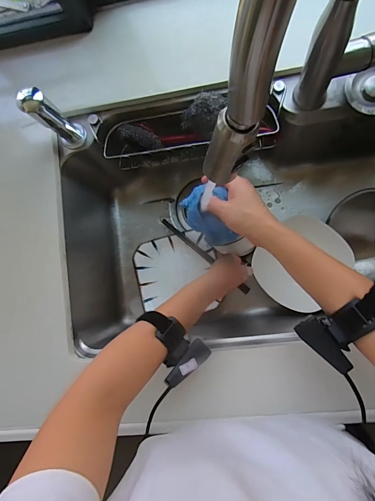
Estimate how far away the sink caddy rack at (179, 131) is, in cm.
56.6
